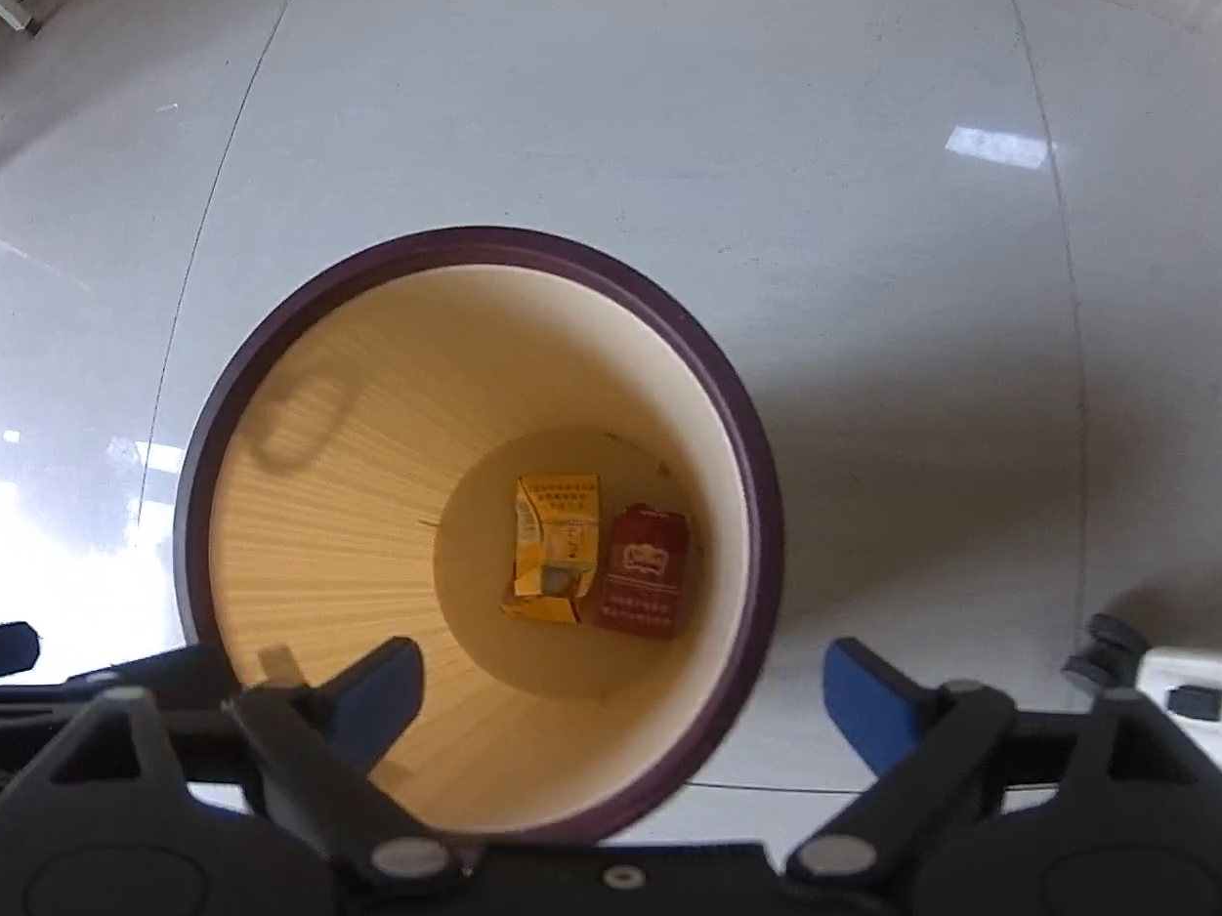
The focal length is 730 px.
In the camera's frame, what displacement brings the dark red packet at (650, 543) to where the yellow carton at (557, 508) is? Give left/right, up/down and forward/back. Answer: left 6 centimetres, up 2 centimetres, forward 1 centimetre
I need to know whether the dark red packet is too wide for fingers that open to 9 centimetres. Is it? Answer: no
